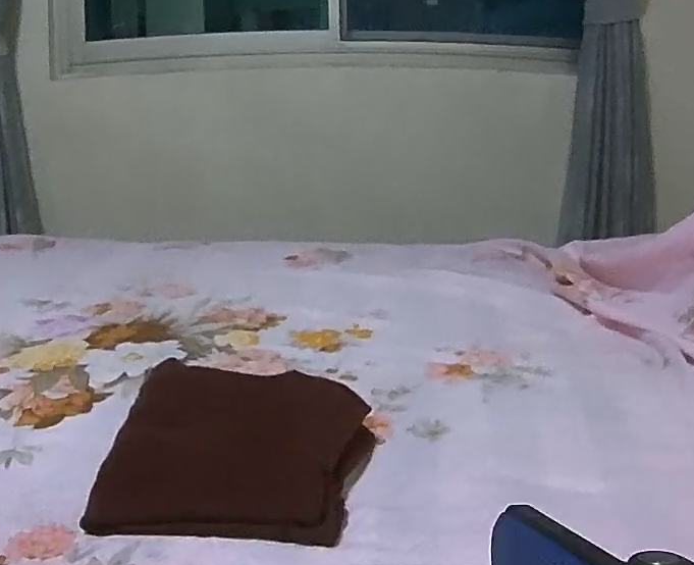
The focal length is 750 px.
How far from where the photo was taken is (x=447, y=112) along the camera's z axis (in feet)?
7.374

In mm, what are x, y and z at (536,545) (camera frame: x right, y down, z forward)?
(32, 42, 116)

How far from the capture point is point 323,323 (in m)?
1.083

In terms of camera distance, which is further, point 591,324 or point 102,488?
point 591,324

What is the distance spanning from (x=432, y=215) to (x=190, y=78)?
84.7cm

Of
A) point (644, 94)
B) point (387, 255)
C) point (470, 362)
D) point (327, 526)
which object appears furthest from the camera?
point (644, 94)

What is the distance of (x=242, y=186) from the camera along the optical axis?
229.0cm

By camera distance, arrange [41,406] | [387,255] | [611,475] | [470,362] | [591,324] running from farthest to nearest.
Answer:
1. [387,255]
2. [591,324]
3. [470,362]
4. [41,406]
5. [611,475]

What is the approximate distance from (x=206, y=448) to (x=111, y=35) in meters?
1.928

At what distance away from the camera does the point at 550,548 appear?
0.366ft

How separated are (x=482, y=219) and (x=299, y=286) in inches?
46.05

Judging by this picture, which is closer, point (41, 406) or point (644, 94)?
point (41, 406)

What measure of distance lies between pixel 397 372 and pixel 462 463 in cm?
22.1

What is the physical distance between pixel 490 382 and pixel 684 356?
11.16 inches

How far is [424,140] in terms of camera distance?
2.261m

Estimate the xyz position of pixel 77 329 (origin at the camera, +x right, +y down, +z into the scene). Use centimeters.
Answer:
(-38.9, 6.7, 105.3)

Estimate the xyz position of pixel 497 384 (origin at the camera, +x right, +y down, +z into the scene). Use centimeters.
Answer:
(17.6, 11.6, 86.4)

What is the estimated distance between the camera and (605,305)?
1096 mm

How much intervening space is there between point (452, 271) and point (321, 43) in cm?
117.6

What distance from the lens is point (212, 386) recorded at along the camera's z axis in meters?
0.817

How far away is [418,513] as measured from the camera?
60.7 cm

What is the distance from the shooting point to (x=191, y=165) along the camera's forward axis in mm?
2280

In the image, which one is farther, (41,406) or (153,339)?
(153,339)
